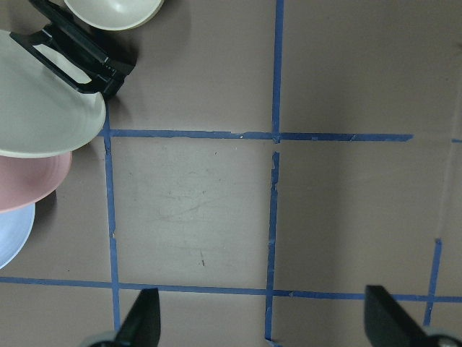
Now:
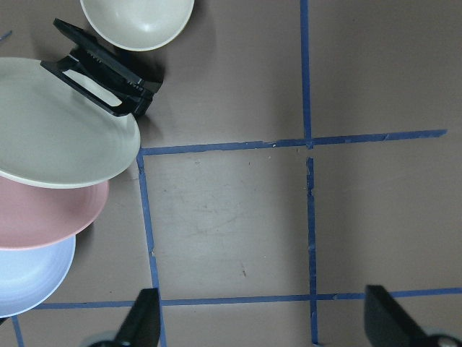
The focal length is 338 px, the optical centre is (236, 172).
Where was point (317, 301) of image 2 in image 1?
[274, 297]
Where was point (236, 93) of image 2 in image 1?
[207, 82]
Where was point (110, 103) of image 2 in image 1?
[78, 79]
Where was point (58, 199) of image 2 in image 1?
[16, 170]
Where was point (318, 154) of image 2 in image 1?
[284, 149]
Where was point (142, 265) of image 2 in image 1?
[102, 247]
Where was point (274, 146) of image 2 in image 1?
[241, 137]
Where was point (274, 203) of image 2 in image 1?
[238, 195]
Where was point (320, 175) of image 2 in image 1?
[285, 170]
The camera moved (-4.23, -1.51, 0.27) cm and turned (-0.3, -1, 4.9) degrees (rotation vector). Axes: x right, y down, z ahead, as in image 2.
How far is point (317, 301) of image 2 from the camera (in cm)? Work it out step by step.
Match in image 1: (274, 297)
Lens distortion: small
Corrected for the turn = (274, 297) rotated by (0.3, 1, -4.9) degrees = (290, 291)
Shift in x = 290 - 317 = -27 px
Pixels from centre = 290 - 236 = 54 px
Depth = (focal length * move right - pixels from centre * move ahead) / shift = (338 * (-4.23) - 54 * 0.27) / (-27) = (-1429.74 - 14.58) / (-27) = -1444.32 / (-27) = 53.5 cm
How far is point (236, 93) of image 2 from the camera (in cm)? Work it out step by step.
Match in image 1: (207, 82)
Lens distortion: small
Corrected for the turn = (207, 82) rotated by (0.3, 1, -4.9) degrees = (205, 83)
Shift in x = 205 - 236 = -31 px
Pixels from centre = 205 - 236 = -31 px
Depth = (focal length * move right - pixels from centre * move ahead) / shift = (338 * (-4.23) - (-31) * 0.27) / (-31) = (-1429.74 - (-8.37)) / (-31) = -1421.37 / (-31) = 45.9 cm
